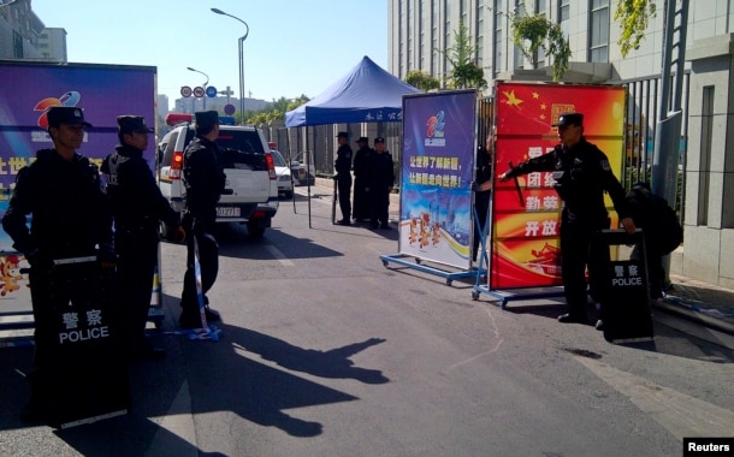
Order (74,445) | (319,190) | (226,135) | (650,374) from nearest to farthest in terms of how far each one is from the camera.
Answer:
1. (74,445)
2. (650,374)
3. (226,135)
4. (319,190)

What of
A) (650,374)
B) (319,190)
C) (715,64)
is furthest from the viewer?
(319,190)

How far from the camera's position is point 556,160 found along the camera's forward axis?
23.3ft

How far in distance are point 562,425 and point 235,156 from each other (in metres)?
8.90

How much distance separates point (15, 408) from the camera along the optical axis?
482 cm

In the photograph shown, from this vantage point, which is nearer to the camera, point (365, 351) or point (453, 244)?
point (365, 351)

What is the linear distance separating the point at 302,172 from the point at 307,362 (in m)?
20.0

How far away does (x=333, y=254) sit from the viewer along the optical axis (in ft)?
37.1

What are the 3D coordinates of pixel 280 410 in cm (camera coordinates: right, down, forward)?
(-59, 124, 478)

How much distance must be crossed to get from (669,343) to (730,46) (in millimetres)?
3755

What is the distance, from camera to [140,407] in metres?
4.86

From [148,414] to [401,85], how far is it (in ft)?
41.5

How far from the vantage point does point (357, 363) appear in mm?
5781

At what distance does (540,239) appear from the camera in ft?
26.4

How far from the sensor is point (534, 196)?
26.1 ft

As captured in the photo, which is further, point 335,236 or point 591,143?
point 335,236

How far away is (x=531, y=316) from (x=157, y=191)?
158 inches

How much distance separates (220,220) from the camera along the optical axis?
12.2 m

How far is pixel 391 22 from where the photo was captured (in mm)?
48969

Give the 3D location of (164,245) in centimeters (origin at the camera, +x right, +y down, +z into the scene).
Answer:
(-351, 30, 1210)

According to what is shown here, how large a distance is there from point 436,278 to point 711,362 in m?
3.97

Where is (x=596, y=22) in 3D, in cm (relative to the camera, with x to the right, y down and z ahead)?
(834, -751, 2547)

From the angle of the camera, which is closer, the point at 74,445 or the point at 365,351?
the point at 74,445
